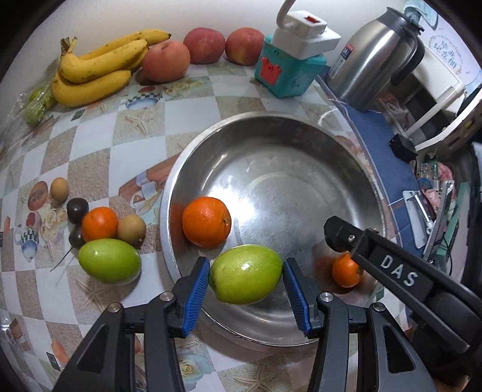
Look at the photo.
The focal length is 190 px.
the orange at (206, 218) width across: 0.037 meters
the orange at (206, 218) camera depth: 0.131 meters
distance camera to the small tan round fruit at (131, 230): 0.128 meters
